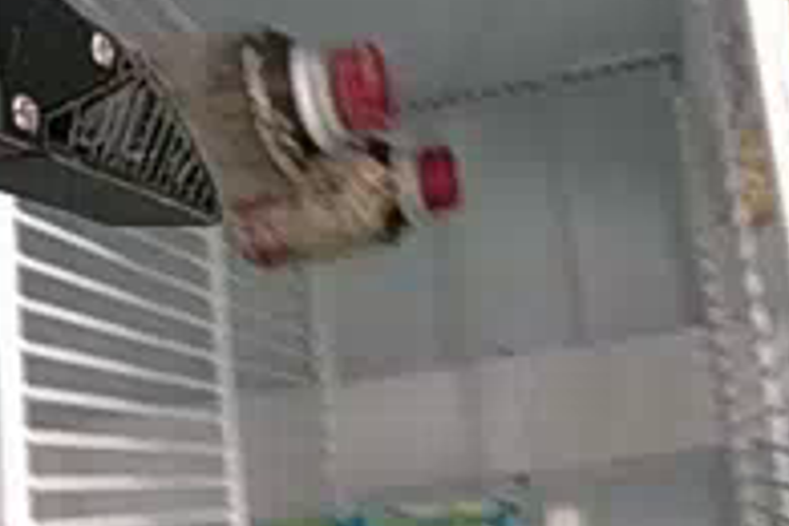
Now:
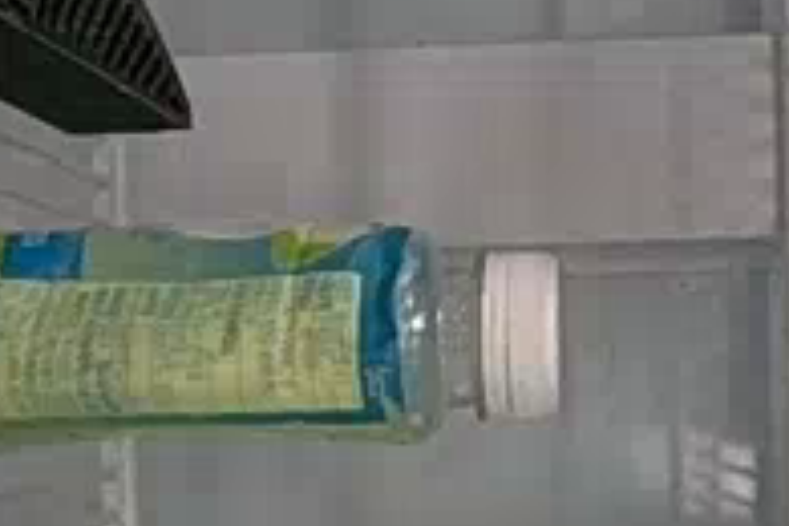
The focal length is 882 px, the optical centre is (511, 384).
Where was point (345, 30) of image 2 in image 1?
[458, 349]
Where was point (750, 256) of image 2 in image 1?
[715, 456]
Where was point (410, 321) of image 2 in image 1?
out of view
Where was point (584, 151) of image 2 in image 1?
[605, 407]
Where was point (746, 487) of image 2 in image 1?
out of view
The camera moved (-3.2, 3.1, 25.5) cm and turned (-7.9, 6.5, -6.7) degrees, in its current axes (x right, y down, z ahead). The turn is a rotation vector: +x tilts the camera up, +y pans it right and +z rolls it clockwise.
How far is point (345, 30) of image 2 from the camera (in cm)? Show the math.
Match in image 1: (458, 349)
Lens distortion: small
With the camera's turn undone = (458, 349) rotated by (7.9, -6.5, 6.7) degrees = (367, 212)
Parallax in y = 212 − 30 = 182 px
Pixels from centre = 212 − 384 = -172 px
Depth = (focal length × move down − pixels from centre × move ahead) / parallax = (882 × 3.1 − (-172) × 25.5) / 182 = (2734.2 − (-4386)) / 182 = 7120.2 / 182 = 39.1 cm
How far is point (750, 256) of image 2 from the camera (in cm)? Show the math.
Match in image 1: (715, 456)
Lens distortion: small
With the camera's turn undone = (715, 456) rotated by (7.9, -6.5, 6.7) degrees = (609, 351)
Parallax in x = 609 − 750 = -141 px
Pixels from centre = 609 − 511 = 98 px
Depth = (focal length × move right − pixels from centre × move ahead) / parallax = (882 × (-3.2) − 98 × 25.5) / (-141) = (-2822.4 − 2499) / (-141) = -5321.4 / (-141) = 37.7 cm
